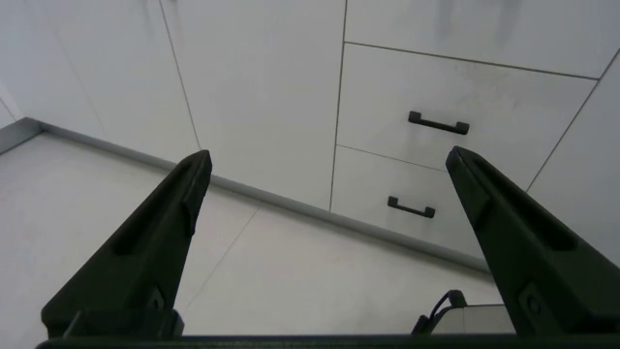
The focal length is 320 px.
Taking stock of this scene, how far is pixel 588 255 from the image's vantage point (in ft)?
0.26

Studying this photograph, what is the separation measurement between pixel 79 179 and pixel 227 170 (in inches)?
21.28

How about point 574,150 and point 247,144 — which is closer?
point 574,150

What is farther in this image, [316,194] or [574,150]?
[316,194]

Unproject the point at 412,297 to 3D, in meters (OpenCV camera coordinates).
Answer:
(0.242, 0.280, 0.746)

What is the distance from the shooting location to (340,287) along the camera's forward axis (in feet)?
2.50

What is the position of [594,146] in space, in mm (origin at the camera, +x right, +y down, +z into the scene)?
(449, -51, 496)

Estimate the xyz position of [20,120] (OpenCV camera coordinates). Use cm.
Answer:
(-106.7, -21.5, 115.5)

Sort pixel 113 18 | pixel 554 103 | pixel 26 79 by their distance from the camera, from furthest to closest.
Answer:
pixel 26 79
pixel 113 18
pixel 554 103

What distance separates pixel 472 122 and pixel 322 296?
19.50 inches

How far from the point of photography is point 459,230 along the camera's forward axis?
2.261 ft

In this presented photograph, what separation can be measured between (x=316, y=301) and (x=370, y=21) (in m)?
0.59

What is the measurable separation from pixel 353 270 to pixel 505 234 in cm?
73.1

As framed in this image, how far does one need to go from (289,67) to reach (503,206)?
0.57 meters

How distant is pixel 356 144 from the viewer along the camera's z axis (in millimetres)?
654

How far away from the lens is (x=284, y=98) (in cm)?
65.4

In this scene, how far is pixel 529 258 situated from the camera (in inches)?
3.31

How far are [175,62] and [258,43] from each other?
22.8cm

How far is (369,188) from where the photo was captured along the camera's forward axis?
711mm

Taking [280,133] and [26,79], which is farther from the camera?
[26,79]

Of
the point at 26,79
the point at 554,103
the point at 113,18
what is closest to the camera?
the point at 554,103

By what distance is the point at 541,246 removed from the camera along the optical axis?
3.22 inches

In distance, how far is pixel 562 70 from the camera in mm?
450
